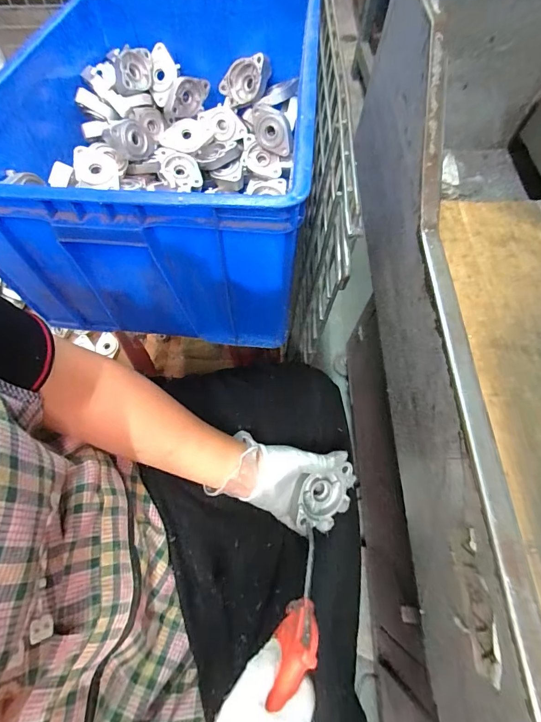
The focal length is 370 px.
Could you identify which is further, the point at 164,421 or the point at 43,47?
the point at 43,47

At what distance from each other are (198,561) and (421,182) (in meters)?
0.47

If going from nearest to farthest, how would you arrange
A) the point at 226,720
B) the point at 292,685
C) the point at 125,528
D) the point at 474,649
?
the point at 474,649
the point at 226,720
the point at 292,685
the point at 125,528

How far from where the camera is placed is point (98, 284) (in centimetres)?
45.7

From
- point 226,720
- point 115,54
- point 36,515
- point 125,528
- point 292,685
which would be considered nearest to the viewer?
point 36,515

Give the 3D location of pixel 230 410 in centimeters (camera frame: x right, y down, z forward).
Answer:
(-5.7, 5.9, 50.9)

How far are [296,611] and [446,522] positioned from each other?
0.583ft

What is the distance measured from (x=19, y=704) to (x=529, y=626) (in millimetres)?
289

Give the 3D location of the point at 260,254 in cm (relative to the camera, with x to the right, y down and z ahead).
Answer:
(-1.3, -11.6, 37.6)

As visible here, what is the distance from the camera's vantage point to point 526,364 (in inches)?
12.62

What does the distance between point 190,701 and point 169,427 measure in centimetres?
27.4

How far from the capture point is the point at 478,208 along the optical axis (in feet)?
1.25

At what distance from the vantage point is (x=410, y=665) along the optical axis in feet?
2.17

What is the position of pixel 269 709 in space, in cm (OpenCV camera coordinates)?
(-0.4, 26.3, 33.3)

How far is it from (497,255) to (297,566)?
43.9 cm

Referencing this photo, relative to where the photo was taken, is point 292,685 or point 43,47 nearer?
point 292,685

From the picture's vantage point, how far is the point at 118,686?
38.4 centimetres

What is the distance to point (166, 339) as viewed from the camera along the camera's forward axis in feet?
3.56

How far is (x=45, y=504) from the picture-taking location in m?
0.25

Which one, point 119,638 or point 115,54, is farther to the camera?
point 115,54

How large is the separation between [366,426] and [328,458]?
0.43m

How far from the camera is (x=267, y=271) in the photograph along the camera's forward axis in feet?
1.31

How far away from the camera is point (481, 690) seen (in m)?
0.27
